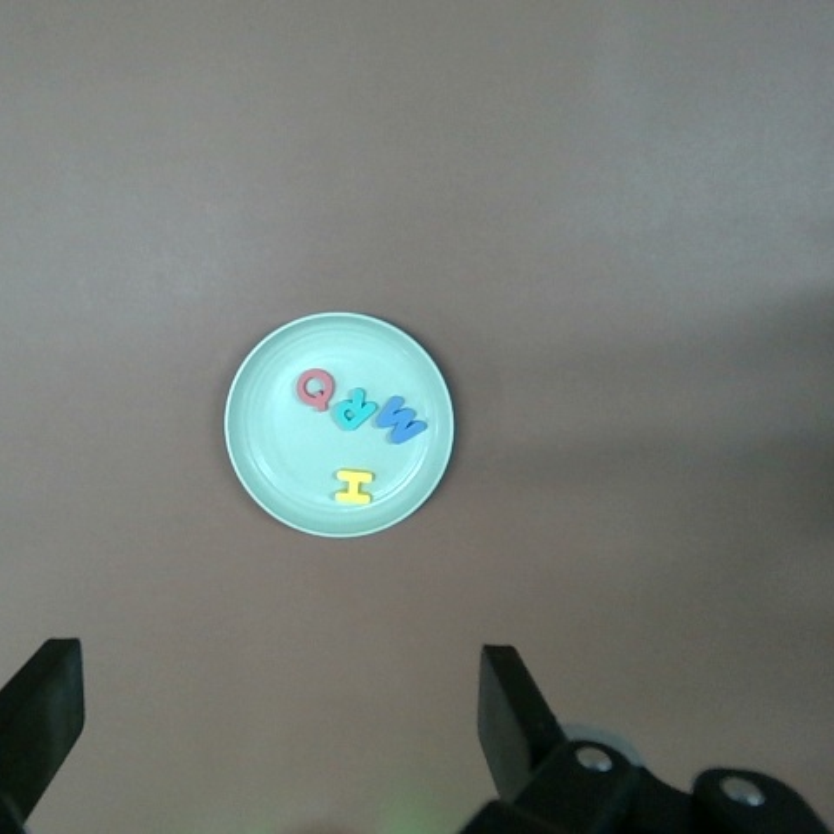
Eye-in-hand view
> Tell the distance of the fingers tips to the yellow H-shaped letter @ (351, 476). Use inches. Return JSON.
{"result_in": 17.7}
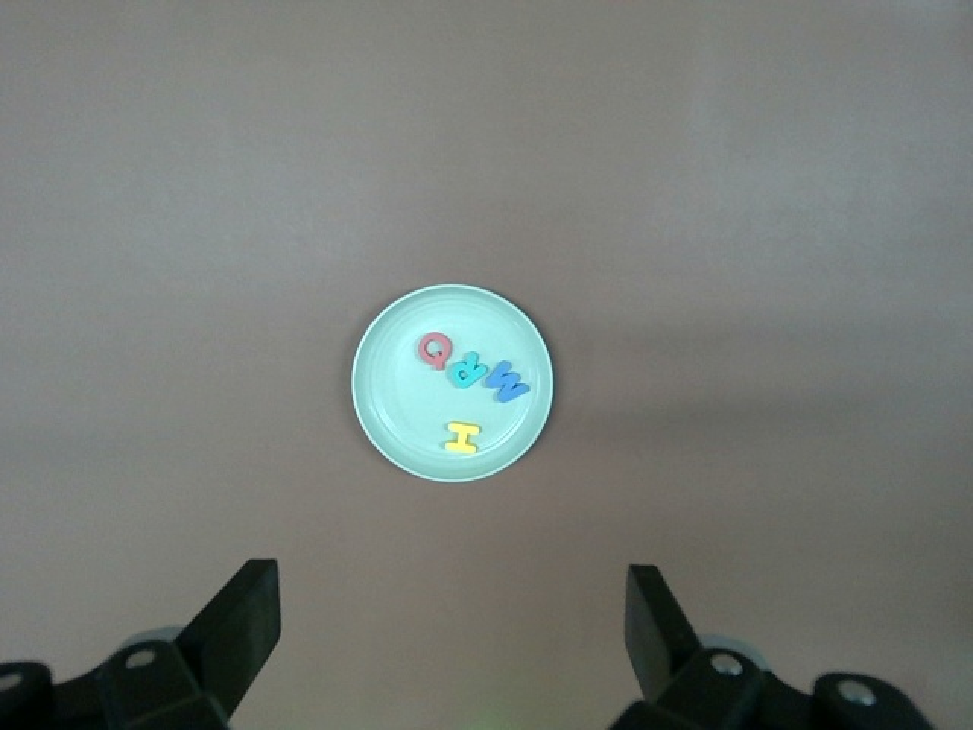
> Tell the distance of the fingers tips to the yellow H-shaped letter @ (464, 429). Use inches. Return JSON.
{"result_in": 17.6}
